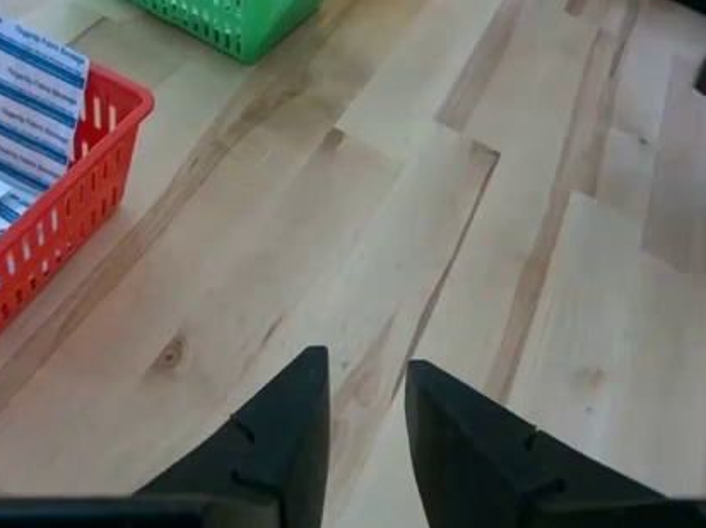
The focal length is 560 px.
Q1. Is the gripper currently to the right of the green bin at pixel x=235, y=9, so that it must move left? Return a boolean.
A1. true

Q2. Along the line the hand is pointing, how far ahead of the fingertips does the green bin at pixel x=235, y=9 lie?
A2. 21.1 cm or so.

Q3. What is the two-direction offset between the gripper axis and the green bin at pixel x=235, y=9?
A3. You'd move 5.1 cm left and 9.1 cm up.

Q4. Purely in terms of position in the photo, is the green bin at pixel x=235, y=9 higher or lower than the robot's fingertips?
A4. The green bin at pixel x=235, y=9 is higher in the photo.

